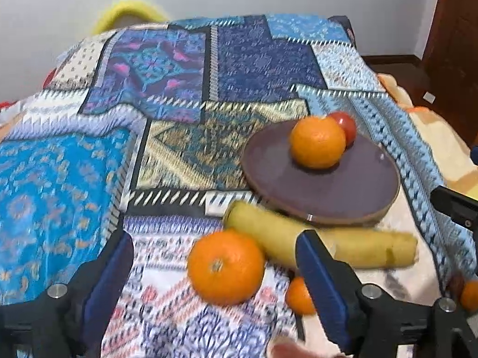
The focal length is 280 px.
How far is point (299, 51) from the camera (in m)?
0.510
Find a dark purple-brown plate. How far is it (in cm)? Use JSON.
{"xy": [357, 191], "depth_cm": 29.3}
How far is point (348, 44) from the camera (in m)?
0.527
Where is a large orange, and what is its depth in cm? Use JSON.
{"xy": [226, 263], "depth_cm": 20.4}
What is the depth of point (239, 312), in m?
0.212
